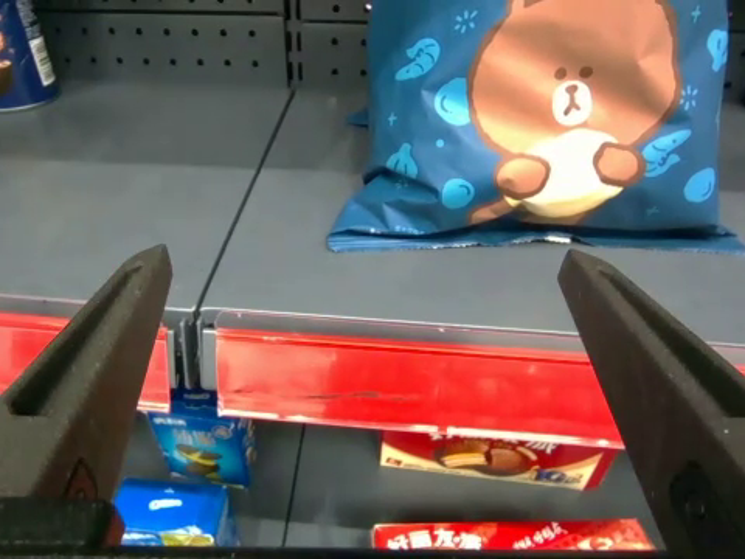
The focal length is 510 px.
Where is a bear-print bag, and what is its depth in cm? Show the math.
Position in the image: (547, 98)
Opposite edges: (370, 125), (719, 125)
Span in the image = 719 - 370 = 349 px
Real span ≈ 15.9 cm
Distance from the camera = focal length · real span / span in the image = 510 · 15.9 / 349 = 23.2 cm
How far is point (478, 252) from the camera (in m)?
0.259
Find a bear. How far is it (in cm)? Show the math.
Position in the image: (575, 70)
Opposite edges: (471, 112), (672, 112)
Span in the image = 672 - 471 = 201 px
Real span ≈ 8.5 cm
Distance from the camera = focal length · real span / span in the image = 510 · 8.5 / 201 = 21.6 cm
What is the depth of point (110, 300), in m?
0.099
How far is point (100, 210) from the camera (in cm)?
29.0
